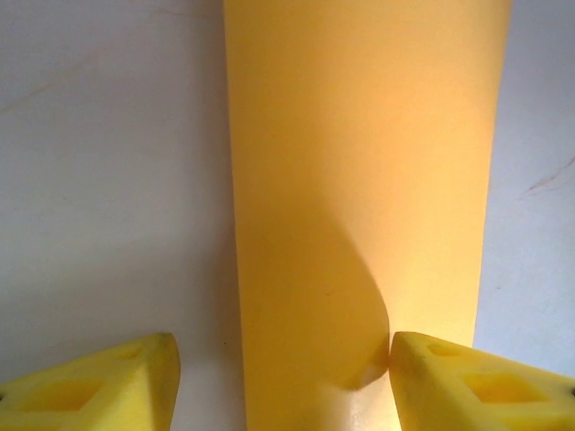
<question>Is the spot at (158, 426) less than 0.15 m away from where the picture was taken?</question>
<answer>yes</answer>
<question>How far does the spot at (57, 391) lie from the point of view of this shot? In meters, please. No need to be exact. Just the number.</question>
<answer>0.07</answer>
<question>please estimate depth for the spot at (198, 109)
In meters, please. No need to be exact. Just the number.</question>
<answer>0.09</answer>
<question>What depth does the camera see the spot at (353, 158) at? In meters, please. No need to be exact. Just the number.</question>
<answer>0.09</answer>
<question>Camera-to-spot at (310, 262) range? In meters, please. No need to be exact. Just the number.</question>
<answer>0.09</answer>
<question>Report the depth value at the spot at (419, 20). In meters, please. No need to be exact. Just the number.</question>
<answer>0.09</answer>
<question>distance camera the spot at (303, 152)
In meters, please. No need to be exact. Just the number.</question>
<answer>0.09</answer>
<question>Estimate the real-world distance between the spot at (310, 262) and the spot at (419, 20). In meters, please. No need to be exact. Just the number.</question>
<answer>0.06</answer>
